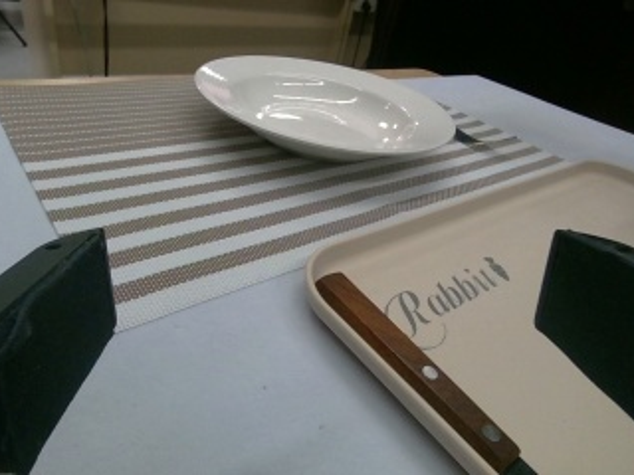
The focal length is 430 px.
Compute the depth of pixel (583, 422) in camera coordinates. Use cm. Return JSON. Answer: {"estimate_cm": 18.0}
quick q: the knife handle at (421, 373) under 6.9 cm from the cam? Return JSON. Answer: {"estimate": false}
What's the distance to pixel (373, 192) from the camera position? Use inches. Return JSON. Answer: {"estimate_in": 12.0}
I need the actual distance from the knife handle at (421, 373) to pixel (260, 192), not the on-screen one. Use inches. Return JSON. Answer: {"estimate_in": 6.1}
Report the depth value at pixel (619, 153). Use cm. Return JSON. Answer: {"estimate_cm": 50.5}
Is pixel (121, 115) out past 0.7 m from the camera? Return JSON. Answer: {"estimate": false}
